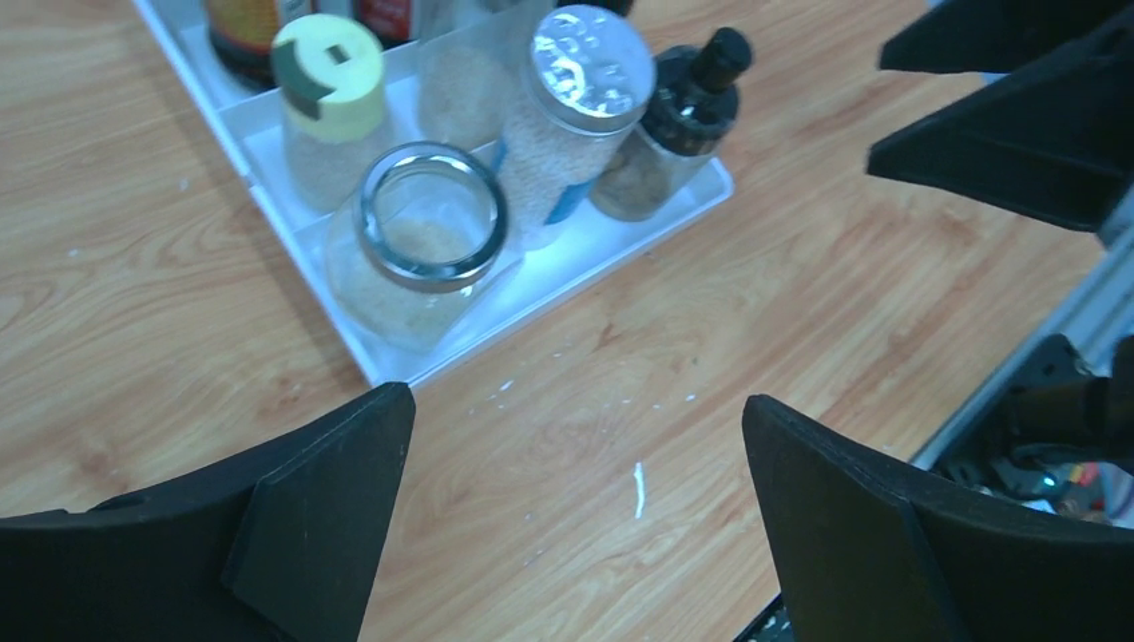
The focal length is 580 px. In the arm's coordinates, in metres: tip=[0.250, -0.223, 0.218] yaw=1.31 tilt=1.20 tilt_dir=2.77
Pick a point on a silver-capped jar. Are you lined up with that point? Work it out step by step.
Silver-capped jar: at (575, 94)
Going straight down, the gripper lands at: (478, 460)
Error right in the image ≈ 0.011 m
Error up in the image ≈ 0.138 m
Image right, in the arm's axes = (cos(yaw), sin(yaw)) = (cos(1.31), sin(1.31)) = (0.258, 0.966)
Image up, in the arm's axes = (-sin(yaw), cos(yaw)) = (-0.966, 0.258)
Move = error right × image right + error up × image up = 0.011 × (0.258, 0.966) + 0.138 × (-0.966, 0.258) = (-0.130, 0.046) m
Target = tip + move = (0.250, -0.223) + (-0.130, 0.046) = (0.120, -0.177) m
Length of the move = √((-0.130)² + 0.046²) = 0.138 m
Lined up (within 0.02 m)? 0.138 ≥ 0.02, so no
